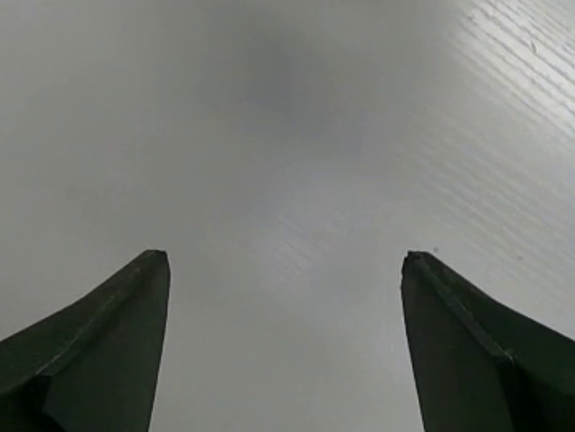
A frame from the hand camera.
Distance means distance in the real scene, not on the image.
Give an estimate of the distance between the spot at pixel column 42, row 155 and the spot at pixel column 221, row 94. 4 inches
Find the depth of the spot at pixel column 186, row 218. 13 inches
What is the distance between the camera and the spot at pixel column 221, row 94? 12 inches
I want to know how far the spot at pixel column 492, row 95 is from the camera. 11 inches
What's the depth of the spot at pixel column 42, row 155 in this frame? 14 inches
